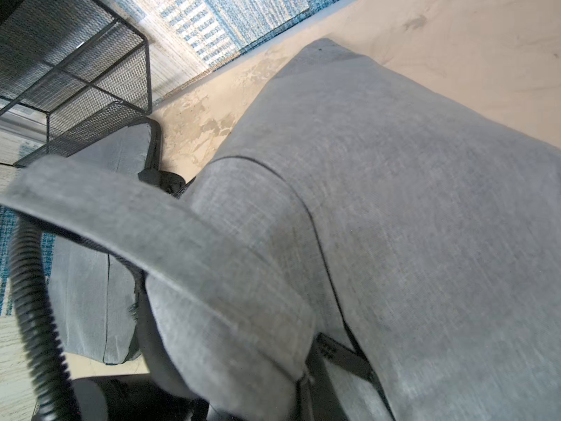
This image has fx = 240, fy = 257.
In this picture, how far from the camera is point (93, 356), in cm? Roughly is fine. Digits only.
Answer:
41
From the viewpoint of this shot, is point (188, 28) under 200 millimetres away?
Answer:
nope
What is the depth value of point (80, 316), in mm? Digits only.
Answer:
442
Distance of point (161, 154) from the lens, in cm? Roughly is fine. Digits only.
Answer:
46
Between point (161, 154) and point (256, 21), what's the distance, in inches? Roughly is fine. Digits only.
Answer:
11
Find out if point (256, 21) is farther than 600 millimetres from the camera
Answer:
nope
